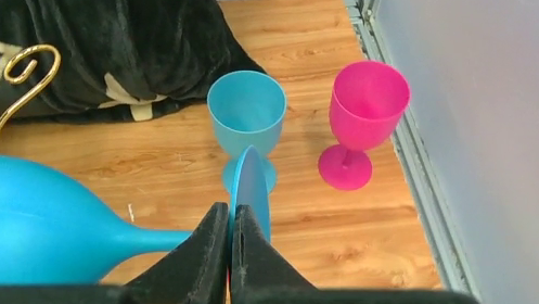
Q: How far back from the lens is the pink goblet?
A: Approx. 51.0 centimetres.
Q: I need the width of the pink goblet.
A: Approx. 6.8 centimetres.
